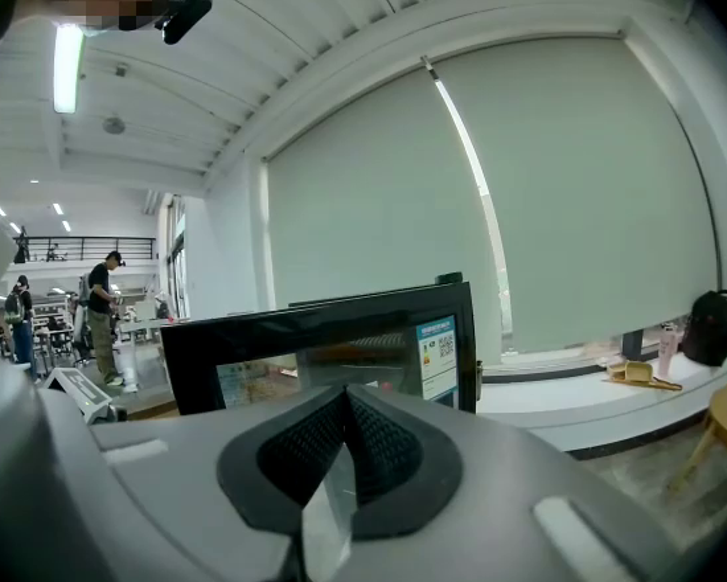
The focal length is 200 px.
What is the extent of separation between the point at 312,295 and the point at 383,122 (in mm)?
1369

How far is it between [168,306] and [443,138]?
6110 mm

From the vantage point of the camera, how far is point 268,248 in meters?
1.699

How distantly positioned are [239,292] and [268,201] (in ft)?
3.033

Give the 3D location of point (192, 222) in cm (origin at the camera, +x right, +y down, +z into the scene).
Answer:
(-258.6, -104.5, 234.4)

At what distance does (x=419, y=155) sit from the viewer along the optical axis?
3.492 feet

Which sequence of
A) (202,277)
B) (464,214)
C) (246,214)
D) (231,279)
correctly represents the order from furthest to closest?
(202,277)
(231,279)
(246,214)
(464,214)

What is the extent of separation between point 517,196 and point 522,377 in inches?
38.79

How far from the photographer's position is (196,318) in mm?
2442

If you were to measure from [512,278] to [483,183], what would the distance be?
1.723ft

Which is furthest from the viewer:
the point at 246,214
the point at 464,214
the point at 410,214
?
the point at 246,214

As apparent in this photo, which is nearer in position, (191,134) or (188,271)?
(191,134)

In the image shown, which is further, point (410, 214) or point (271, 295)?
point (271, 295)

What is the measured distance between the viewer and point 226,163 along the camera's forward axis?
66.28 inches

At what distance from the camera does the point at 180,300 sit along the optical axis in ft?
12.150

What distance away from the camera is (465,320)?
10.92 inches

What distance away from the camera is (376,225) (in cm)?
123.6

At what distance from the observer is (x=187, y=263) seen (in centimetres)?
254.5

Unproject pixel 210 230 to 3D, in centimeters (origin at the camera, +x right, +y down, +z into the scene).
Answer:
(-185.1, -73.9, 199.4)

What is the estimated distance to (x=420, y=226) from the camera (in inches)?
43.90

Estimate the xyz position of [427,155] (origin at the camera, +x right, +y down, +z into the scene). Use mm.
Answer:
(394, -805, 1043)

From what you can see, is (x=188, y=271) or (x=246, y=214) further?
(x=188, y=271)

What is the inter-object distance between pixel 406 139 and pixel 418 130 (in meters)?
0.096
